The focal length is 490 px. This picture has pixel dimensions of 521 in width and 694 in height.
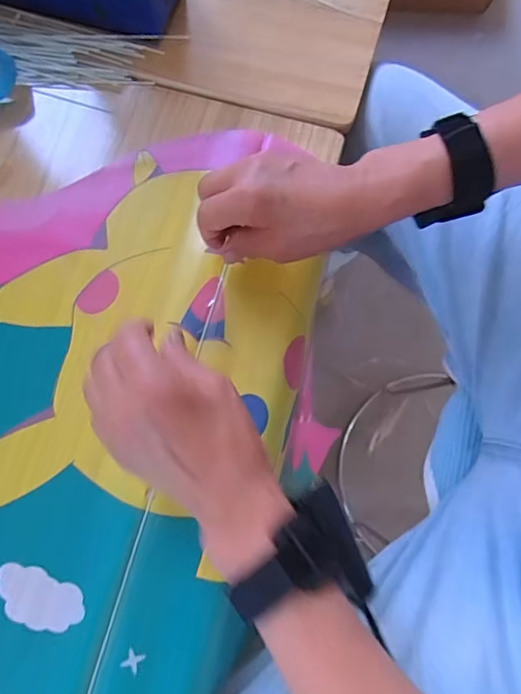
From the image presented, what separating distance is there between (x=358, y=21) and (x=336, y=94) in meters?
0.082

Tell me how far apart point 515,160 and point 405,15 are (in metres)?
0.904

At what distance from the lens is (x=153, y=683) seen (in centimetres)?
36.6

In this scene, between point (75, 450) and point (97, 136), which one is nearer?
point (75, 450)

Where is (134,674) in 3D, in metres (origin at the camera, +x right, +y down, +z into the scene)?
(-0.090, 0.230, 0.363)

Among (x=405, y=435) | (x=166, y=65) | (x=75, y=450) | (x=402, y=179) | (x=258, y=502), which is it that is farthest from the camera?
(x=405, y=435)

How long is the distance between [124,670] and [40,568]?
9.5 centimetres

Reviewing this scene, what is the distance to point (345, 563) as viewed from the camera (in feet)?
0.999

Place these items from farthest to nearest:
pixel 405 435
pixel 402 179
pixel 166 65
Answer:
1. pixel 405 435
2. pixel 166 65
3. pixel 402 179

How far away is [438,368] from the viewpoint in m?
0.935

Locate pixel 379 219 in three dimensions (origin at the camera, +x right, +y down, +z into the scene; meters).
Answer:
(0.076, -0.084, 0.321)

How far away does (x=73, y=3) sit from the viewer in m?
0.417

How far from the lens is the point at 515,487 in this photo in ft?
1.288

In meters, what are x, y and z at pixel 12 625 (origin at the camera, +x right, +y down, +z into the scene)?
(-0.184, 0.204, 0.370)

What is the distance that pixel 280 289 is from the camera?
410 mm

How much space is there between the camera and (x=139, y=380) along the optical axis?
28.3cm

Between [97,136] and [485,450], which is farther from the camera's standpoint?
[97,136]

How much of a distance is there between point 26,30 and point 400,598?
0.592 m

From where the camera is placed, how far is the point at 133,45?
436 mm

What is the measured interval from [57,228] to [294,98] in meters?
0.243

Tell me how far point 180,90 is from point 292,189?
0.691 feet

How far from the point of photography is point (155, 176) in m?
0.427
